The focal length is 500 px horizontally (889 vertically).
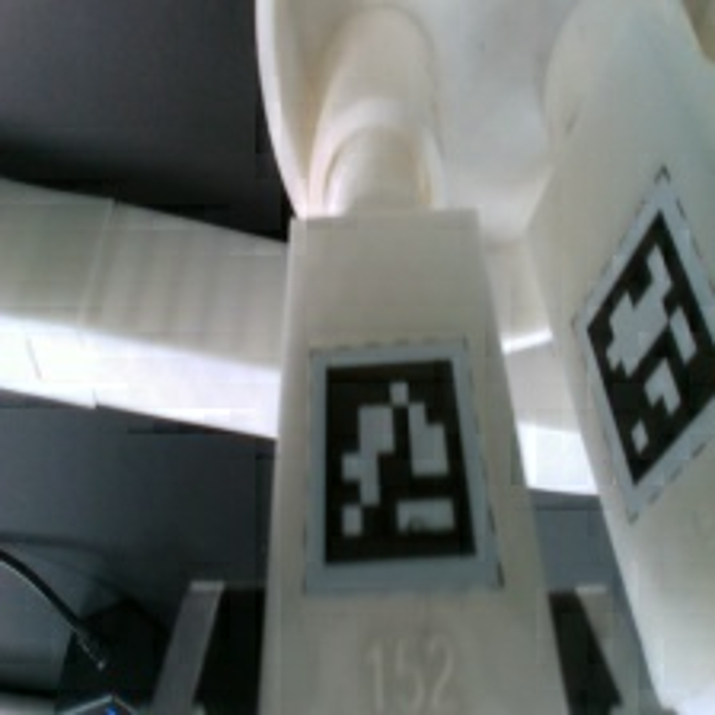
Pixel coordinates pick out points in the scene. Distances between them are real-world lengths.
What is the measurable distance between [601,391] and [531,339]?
0.050 metres

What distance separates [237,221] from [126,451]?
9.9cm

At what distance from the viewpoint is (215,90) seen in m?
0.138

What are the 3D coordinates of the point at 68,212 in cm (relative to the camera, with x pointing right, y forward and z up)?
(-8.7, 15.0, 2.3)

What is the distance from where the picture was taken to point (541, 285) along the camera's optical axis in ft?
0.369

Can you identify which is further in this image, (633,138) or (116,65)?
(116,65)

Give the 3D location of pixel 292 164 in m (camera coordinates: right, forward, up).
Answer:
(-0.015, 0.109, 0.023)

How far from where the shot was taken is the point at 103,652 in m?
0.286

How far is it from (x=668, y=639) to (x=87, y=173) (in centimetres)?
16.0

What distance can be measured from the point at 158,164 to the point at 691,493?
139mm

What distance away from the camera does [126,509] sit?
241 millimetres

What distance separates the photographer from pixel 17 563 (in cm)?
26.5

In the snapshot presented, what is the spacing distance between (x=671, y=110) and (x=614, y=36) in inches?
0.81

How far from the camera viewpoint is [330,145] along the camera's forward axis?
108 millimetres

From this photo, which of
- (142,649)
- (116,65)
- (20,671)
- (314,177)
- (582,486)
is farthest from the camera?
(20,671)

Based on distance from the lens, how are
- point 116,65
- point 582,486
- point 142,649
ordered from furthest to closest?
point 142,649
point 582,486
point 116,65

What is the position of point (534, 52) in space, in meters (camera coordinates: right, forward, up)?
(0.042, 0.123, 0.041)

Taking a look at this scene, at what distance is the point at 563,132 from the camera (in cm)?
11.3

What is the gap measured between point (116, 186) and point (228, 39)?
0.048 m

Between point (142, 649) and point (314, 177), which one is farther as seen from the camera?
point (142, 649)

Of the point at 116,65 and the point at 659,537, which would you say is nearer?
the point at 659,537

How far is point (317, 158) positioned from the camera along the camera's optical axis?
110 millimetres

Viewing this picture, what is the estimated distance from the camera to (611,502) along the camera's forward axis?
95mm
